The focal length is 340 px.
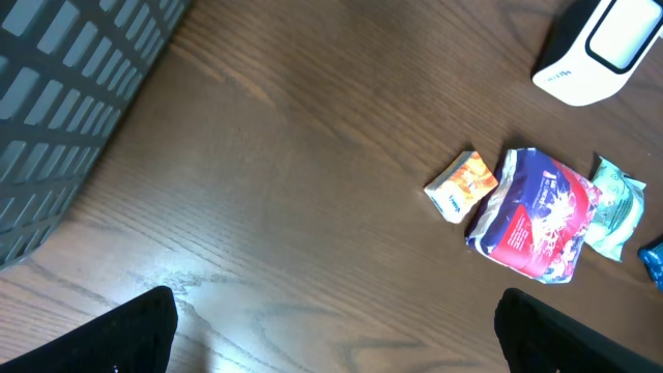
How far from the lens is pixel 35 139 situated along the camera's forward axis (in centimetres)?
20.8

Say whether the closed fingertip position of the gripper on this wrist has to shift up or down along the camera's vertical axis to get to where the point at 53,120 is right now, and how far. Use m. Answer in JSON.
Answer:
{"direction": "up", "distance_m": 0.077}

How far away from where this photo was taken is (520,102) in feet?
1.43

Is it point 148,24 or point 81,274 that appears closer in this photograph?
point 148,24

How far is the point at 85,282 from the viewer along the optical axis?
329mm

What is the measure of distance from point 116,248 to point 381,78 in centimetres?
33.7

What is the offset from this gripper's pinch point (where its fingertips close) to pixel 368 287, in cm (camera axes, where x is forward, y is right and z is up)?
(30.1, 4.1, -8.5)

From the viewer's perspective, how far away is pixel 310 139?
37.6 centimetres

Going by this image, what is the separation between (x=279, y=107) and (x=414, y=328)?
30.9 centimetres

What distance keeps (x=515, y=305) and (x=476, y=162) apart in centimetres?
32.9

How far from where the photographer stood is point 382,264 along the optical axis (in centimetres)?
40.0

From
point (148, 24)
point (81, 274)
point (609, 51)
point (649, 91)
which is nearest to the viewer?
point (148, 24)

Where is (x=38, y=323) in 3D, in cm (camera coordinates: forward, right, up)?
(32.1, -28.4, -13.1)

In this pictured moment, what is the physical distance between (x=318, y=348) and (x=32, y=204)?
0.992 feet

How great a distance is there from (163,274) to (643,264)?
0.65 meters

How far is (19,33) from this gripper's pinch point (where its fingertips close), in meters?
0.19

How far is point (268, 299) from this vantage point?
1.215 ft

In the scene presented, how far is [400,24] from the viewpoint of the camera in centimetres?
39.5

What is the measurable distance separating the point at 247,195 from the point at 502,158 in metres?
0.32

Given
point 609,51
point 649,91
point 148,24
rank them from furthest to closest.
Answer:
point 649,91
point 609,51
point 148,24

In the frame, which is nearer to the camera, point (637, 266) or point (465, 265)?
point (465, 265)

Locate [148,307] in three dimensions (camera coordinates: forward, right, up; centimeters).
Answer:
(8.4, -4.6, -3.0)

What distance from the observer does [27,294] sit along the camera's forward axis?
1.041 feet

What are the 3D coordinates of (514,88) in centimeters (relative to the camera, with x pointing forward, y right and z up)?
(43.3, 23.4, 12.8)

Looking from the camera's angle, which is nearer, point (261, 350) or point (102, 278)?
point (102, 278)

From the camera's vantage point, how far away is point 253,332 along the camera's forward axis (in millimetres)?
368

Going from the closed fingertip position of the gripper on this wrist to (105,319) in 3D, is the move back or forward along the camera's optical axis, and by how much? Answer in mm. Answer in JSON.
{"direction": "back", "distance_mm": 23}
